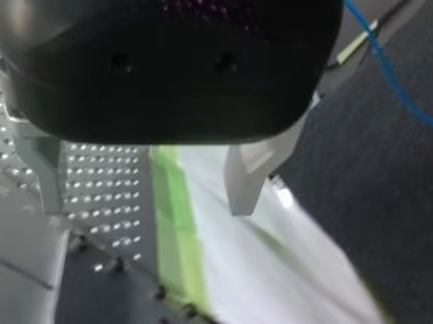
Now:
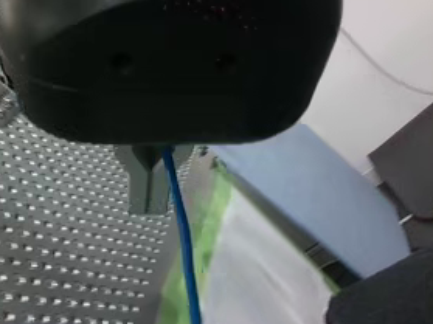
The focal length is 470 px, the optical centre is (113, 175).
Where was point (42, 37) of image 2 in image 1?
on the gripper
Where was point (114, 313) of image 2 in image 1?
[123, 175]
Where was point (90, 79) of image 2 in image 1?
on the gripper
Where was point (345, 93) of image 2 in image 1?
out of view
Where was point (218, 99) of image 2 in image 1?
on the gripper
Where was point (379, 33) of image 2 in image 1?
out of view
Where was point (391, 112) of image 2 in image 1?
out of view
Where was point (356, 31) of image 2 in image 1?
out of view
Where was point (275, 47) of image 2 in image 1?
on the gripper
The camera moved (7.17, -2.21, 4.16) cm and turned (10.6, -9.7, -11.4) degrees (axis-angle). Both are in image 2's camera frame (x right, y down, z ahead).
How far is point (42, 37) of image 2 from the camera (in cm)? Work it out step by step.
Match in image 1: it moves with the camera, so can't triangulate
Estimated depth ≈ 7.5 cm
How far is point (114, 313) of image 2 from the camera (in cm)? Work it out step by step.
Match in image 1: (123, 175)
Lens distortion: small
Without the rotation = (123, 175) rotated by (-10.6, 9.7, 11.4) degrees = (195, 274)
Disparity in x = 195 - 114 = 81 px
Pixels from centre = 195 - 113 = 82 px
Depth = (focal length * move right - pixels from centre * move ahead) / disparity = (470 * 7.17 - 82 * 4.16) / 81 = (3369.9 - 341.12) / 81 = 3028.78 / 81 = 37.4 cm
